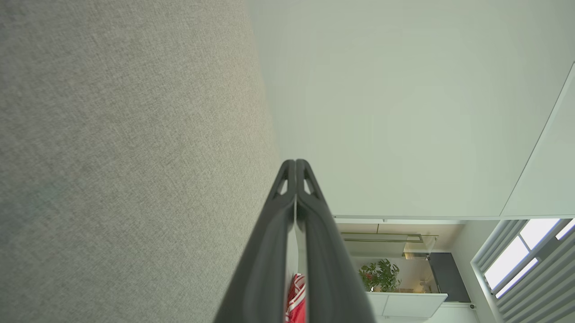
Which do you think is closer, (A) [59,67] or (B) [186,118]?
(A) [59,67]

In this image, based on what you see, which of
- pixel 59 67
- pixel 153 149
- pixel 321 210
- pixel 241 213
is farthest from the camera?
pixel 241 213

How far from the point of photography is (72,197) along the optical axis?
0.374ft

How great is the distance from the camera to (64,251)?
11.2 centimetres

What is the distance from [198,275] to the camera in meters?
0.20

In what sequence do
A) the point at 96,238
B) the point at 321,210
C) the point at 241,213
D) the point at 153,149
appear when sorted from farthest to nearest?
the point at 241,213, the point at 153,149, the point at 96,238, the point at 321,210

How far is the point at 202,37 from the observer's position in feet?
0.69

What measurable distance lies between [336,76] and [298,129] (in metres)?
0.22

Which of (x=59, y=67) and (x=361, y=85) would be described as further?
(x=361, y=85)

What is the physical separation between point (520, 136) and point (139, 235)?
3.260ft

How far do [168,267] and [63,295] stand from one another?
68 mm

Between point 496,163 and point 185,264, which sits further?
point 496,163

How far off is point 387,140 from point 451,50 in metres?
0.31

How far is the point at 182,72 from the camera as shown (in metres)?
0.18

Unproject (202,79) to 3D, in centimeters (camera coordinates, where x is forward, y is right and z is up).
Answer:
(20.9, -8.2, 7.3)

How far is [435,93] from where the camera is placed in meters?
0.63

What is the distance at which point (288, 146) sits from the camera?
0.84 m

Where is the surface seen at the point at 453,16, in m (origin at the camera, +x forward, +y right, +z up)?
(0.524, 0.416, 0.349)

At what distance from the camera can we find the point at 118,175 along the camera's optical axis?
0.444ft

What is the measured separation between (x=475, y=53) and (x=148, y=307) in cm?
82.1

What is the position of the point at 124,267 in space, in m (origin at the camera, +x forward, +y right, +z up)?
(0.142, -0.110, -0.076)

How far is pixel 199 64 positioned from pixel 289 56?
0.51 m

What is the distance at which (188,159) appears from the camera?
0.19 m
